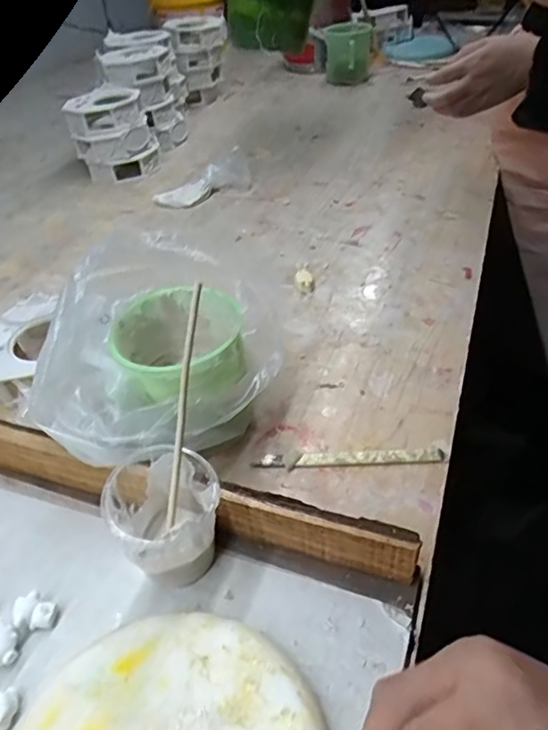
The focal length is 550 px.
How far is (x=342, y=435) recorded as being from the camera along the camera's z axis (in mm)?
447

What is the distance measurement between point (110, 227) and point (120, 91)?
10.37 inches

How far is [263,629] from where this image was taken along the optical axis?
329 millimetres

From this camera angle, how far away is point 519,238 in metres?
0.807

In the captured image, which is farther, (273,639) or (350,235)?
(350,235)

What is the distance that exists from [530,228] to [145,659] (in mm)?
758

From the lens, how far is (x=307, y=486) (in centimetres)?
41.3

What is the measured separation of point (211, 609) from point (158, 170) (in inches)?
27.85

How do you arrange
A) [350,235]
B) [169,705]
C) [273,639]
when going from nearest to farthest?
[169,705], [273,639], [350,235]

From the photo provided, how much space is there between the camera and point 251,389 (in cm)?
40.6

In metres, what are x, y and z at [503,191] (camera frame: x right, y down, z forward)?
(0.331, -0.250, 0.794)

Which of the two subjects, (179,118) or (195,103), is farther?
(195,103)

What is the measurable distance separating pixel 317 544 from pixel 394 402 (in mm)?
163

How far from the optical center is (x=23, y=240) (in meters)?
0.735

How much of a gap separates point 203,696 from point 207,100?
1068 mm

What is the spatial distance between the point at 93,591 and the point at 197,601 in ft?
0.232

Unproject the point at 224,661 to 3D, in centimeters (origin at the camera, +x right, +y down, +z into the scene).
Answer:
(-2.7, 16.1, 29.9)

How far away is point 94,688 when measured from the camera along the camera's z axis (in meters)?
0.295

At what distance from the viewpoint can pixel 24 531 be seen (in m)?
0.397

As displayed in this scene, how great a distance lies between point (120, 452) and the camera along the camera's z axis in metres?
0.367

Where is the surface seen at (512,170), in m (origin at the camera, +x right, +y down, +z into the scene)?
(0.339, -0.275, 0.782)

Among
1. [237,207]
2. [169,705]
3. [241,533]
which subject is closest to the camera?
[169,705]

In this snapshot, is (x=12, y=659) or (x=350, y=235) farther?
(x=350, y=235)
